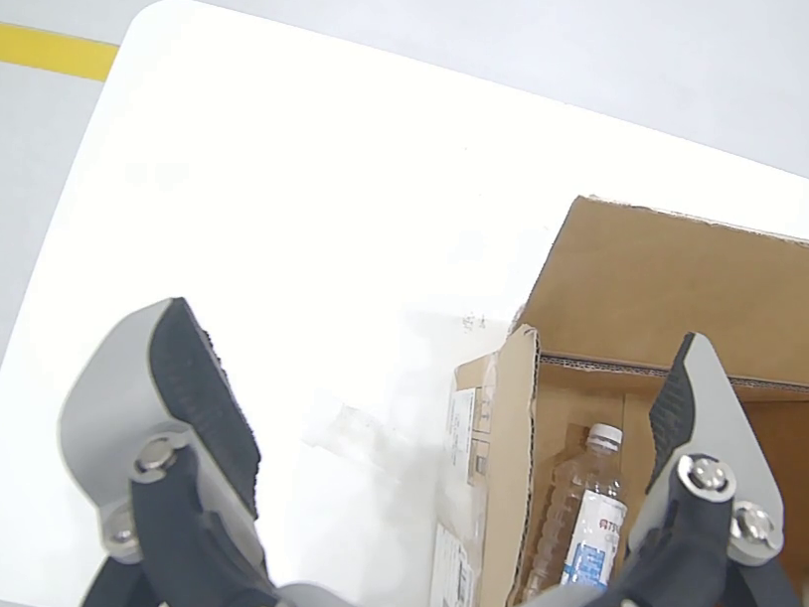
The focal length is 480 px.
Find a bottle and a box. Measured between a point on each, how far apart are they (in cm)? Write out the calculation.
Bottle: pixel (575, 548), depth ≈ 39.9 cm
Box: pixel (805, 326), depth ≈ 30.8 cm
Gap in the image plane ≈ 23.0 cm
Depth gap = 39.9 - 30.8 = 9.1 cm
Straight-line distance = sqrt(gap in the image plane^2 + depth gap^2) = sqrt(23.0^2 + 9.1^2) = 24.7 cm
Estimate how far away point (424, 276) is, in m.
0.48
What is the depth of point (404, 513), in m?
0.44
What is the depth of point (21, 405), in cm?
39.2
